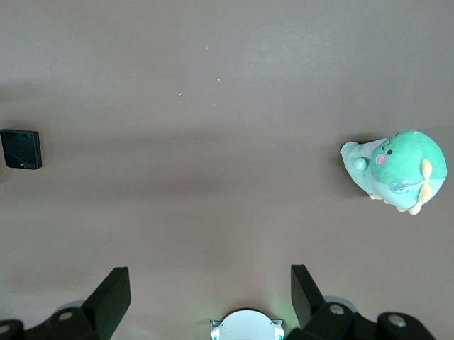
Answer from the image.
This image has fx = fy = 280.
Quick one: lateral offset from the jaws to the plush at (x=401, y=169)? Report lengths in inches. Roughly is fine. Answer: 11 right
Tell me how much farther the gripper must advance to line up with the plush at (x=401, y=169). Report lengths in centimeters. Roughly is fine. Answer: 25
